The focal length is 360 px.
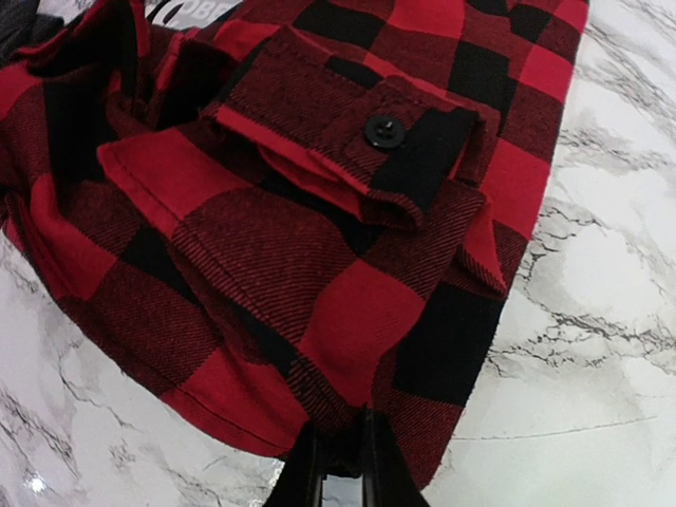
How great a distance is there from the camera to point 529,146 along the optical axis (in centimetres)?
14.2

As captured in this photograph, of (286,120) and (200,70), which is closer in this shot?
(286,120)

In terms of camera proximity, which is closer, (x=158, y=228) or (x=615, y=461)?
(x=158, y=228)

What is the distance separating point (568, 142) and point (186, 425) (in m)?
0.23

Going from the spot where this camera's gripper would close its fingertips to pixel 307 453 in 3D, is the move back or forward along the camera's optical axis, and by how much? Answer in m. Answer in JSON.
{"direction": "back", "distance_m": 0.025}

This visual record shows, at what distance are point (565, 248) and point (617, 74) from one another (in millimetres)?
135

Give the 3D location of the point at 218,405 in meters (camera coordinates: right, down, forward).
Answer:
(-0.031, 0.043, 0.093)

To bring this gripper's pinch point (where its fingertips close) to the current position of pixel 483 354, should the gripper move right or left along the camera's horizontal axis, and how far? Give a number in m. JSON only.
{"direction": "right", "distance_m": 0.052}

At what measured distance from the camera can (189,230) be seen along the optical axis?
0.08 metres

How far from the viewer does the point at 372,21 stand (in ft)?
0.51

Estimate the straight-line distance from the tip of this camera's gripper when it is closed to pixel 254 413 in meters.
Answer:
0.02

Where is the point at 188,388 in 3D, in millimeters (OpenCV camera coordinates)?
(-40, 38, 92)

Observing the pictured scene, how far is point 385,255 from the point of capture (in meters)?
0.10

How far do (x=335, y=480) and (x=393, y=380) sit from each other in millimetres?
52

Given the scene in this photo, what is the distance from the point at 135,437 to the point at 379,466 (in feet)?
0.43

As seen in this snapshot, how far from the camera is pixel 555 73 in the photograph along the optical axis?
150 mm

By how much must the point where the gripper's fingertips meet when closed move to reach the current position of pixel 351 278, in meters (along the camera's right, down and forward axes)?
(0.005, -0.045, 0.002)

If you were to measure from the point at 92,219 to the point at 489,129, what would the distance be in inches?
6.03

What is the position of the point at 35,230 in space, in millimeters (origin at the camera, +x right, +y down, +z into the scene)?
(-88, -6, 85)

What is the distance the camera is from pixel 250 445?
96 millimetres

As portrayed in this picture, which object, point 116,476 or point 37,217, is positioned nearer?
point 37,217

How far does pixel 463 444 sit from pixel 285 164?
0.12 metres

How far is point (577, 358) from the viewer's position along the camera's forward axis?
127 millimetres

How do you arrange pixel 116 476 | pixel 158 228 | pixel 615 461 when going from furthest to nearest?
pixel 116 476, pixel 615 461, pixel 158 228

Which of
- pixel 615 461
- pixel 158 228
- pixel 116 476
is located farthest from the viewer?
pixel 116 476

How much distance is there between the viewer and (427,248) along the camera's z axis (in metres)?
0.10

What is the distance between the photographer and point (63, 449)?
0.14m
